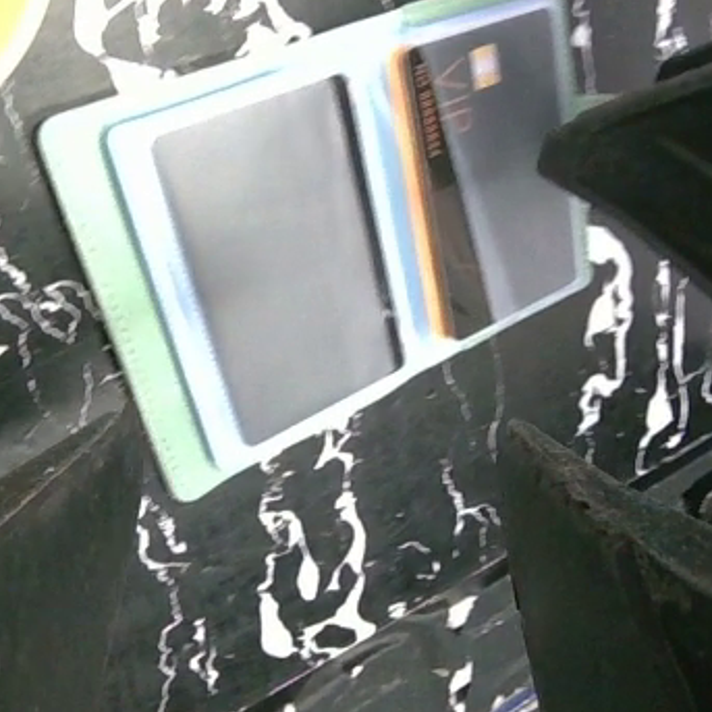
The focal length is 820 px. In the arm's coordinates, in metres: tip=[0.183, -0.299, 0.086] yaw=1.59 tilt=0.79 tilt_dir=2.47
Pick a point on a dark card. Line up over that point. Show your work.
Dark card: at (260, 179)
Where the gripper would land: (186, 349)
Gap right in the image ~ 0.020 m
Gap up in the image ~ 0.040 m
Image right, in the arm's axes = (cos(yaw), sin(yaw)) = (cos(1.59), sin(1.59)) = (-0.019, 1.000)
Image up, in the arm's axes = (-sin(yaw), cos(yaw)) = (-1.000, -0.019)
Move = gap right * image right + gap up * image up = 0.020 * (-0.019, 1.000) + 0.040 * (-1.000, -0.019) = (-0.040, 0.019) m
Target = tip + move = (0.183, -0.299) + (-0.040, 0.019) = (0.143, -0.280) m
Distance to move = sqrt((-0.040)**2 + 0.019**2) = 0.044 m
Lined up to begin with (within 0.02 m)? 0.044 >= 0.02, so no
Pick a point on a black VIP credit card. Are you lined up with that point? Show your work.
Black VIP credit card: at (480, 108)
Where the gripper would land: (186, 349)
Gap right in the image ~ 0.090 m
Gap up in the image ~ 0.055 m
Image right, in the arm's axes = (cos(yaw), sin(yaw)) = (cos(1.59), sin(1.59)) = (-0.019, 1.000)
Image up, in the arm's axes = (-sin(yaw), cos(yaw)) = (-1.000, -0.019)
Move = gap right * image right + gap up * image up = 0.090 * (-0.019, 1.000) + 0.055 * (-1.000, -0.019) = (-0.057, 0.089) m
Target = tip + move = (0.183, -0.299) + (-0.057, 0.089) = (0.126, -0.210) m
Distance to move = sqrt((-0.057)**2 + 0.089**2) = 0.106 m
Lined up (within 0.02 m)? 0.106 >= 0.02, so no
